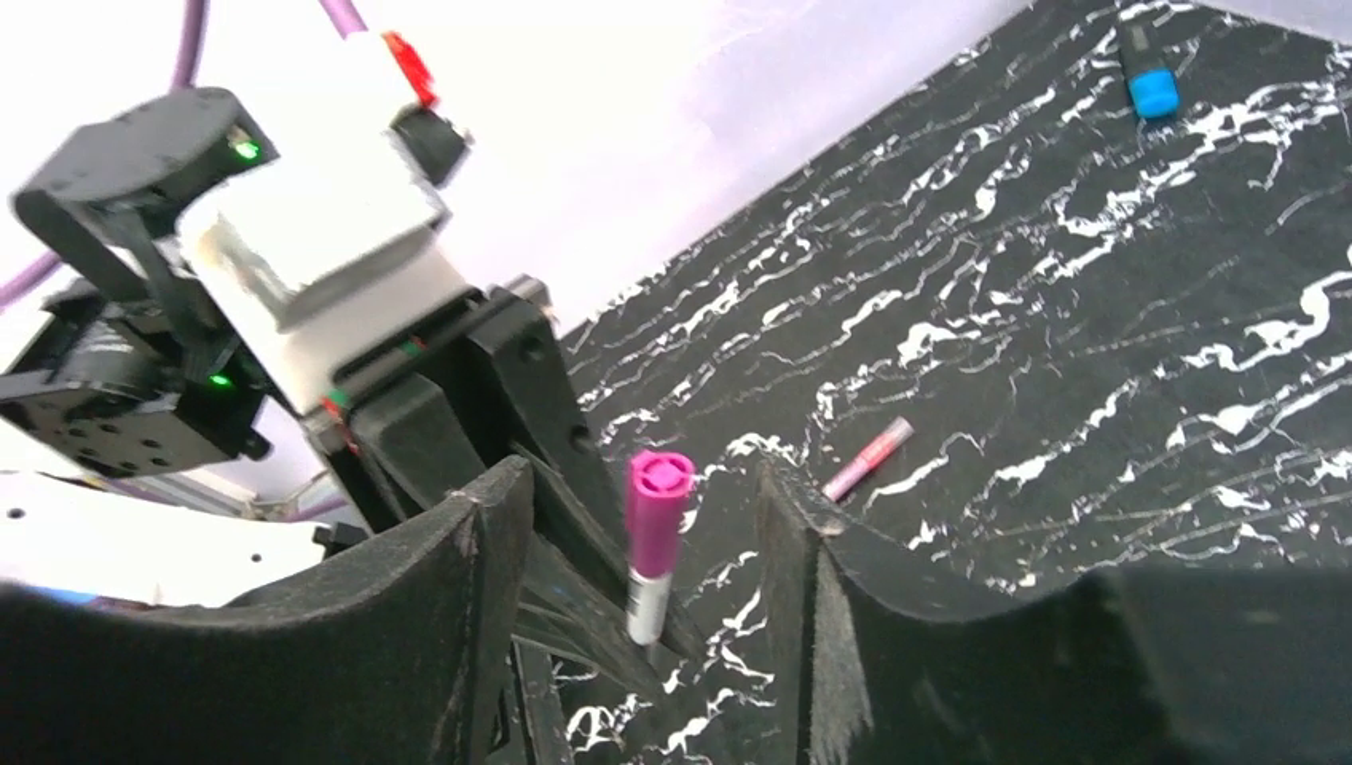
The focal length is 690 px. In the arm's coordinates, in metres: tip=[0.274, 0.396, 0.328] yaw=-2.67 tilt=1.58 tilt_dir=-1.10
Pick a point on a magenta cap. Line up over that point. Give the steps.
Magenta cap: at (659, 469)
Spot straight below the gripper: (936, 763)
Error right in the picture ≈ 0.007 m, after correcting for the viewing angle (in raw pixels, the point is left of the landing spot)
Error up in the picture ≈ -0.005 m, after correcting for the viewing angle (in raw pixels, the point is above the landing spot)
Picture right, in the arm's axes = (cos(yaw), sin(yaw)) = (cos(-2.67), sin(-2.67)) = (-0.891, -0.454)
Picture up, in the arm's axes = (-sin(yaw), cos(yaw)) = (0.454, -0.891)
Move = error right × picture right + error up × picture up = 0.007 × (-0.891, -0.454) + (-0.005) × (0.454, -0.891) = (-0.009, 0.001) m
New position = tip + move = (0.274, 0.396) + (-0.009, 0.001) = (0.265, 0.397) m
Length of the move = √((-0.009)² + 0.001²) = 0.009 m
Lined up before moving (within 0.02 m)? 0.009 < 0.02, so yes
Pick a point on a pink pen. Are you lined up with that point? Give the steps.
Pink pen: at (898, 431)
Spot straight below the gripper: (936, 763)
Error right in the picture ≈ 0.027 m, after correcting for the viewing angle (in raw pixels, the point is left of the landing spot)
Error up in the picture ≈ 0.196 m
Picture right, in the arm's axes = (cos(yaw), sin(yaw)) = (cos(-2.67), sin(-2.67)) = (-0.891, -0.454)
Picture up, in the arm's axes = (-sin(yaw), cos(yaw)) = (0.454, -0.891)
Move = error right × picture right + error up × picture up = 0.027 × (-0.891, -0.454) + 0.196 × (0.454, -0.891) = (0.065, -0.187) m
New position = tip + move = (0.274, 0.396) + (0.065, -0.187) = (0.339, 0.209) m
Length of the move = √(0.065² + (-0.187)²) = 0.198 m
Lined up (within 0.02 m)? 0.198 ≥ 0.02, so no
